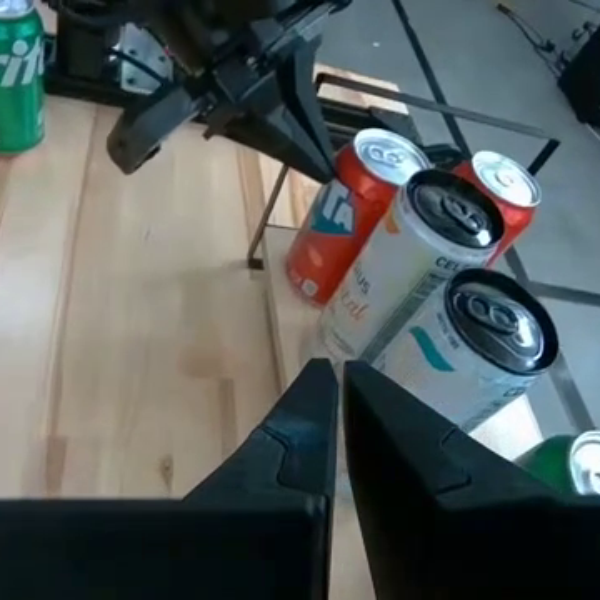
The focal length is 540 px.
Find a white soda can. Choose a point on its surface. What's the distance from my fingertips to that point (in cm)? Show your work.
Where the fingertips would meet: at (352, 388), depth ≈ 10.9 cm
White soda can: at (440, 230), depth ≈ 25.6 cm
Ahead = object depth − fingertip depth = 25.6 − 10.9 = 14.7 cm
Right of the fingertips ≈ 5.6 cm
Down from the fingertips ≈ -4.9 cm
Total distance = √(ahead² + right² + down²) = √(14.7² + 5.6² + (-4.9)²) = 16.5 cm
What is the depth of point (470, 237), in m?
0.260
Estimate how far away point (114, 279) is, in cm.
41.7
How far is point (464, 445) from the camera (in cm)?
7.0
